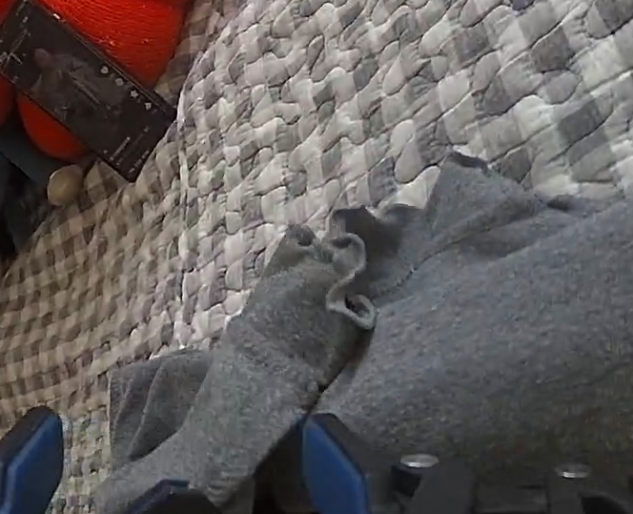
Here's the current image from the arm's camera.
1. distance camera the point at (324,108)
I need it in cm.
34.7
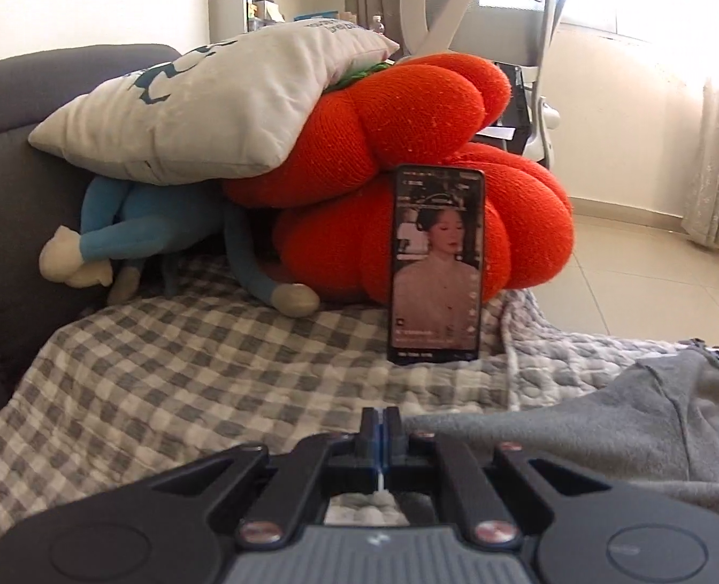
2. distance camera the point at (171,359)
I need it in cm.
32.6
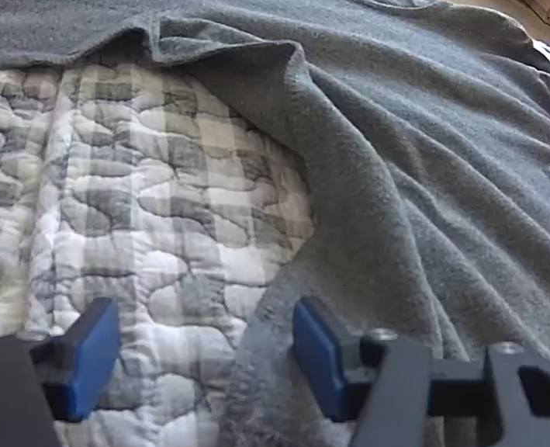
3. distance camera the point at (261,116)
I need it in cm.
25.0
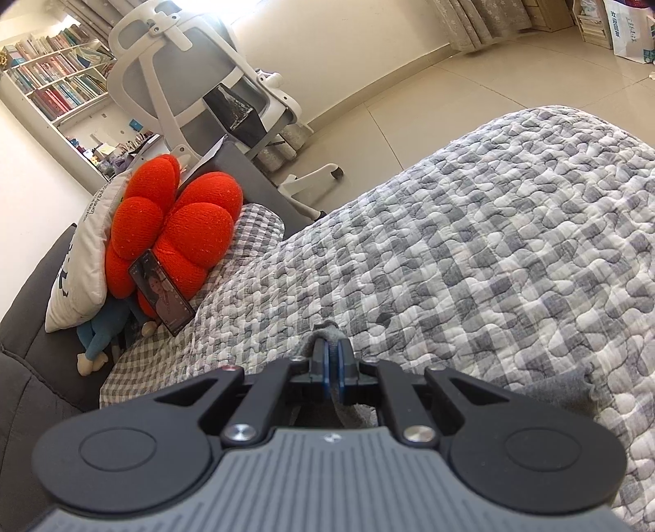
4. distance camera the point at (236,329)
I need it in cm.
38.9
